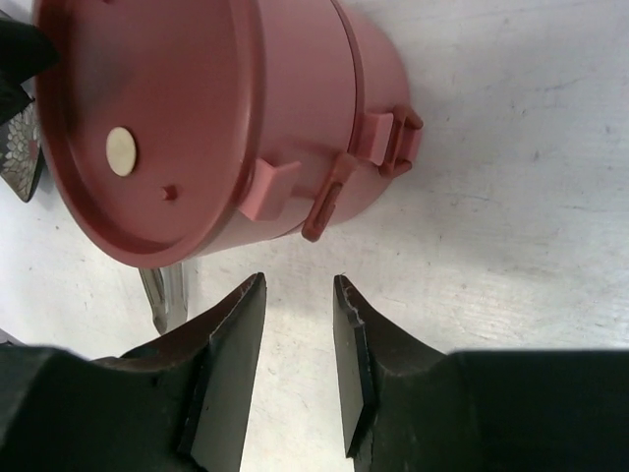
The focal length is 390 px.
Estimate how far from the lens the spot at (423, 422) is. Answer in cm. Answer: That's 4.6 centimetres.
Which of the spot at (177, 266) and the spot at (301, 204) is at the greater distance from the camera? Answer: The spot at (177, 266) is farther.
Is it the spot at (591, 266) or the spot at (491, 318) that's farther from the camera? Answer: Looks like the spot at (491, 318).
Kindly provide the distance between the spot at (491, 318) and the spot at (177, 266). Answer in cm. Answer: Straight line: 27.1 centimetres.
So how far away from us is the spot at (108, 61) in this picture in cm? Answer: 16.8 centimetres or so.
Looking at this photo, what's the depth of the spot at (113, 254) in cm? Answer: 17.4 centimetres, roughly.
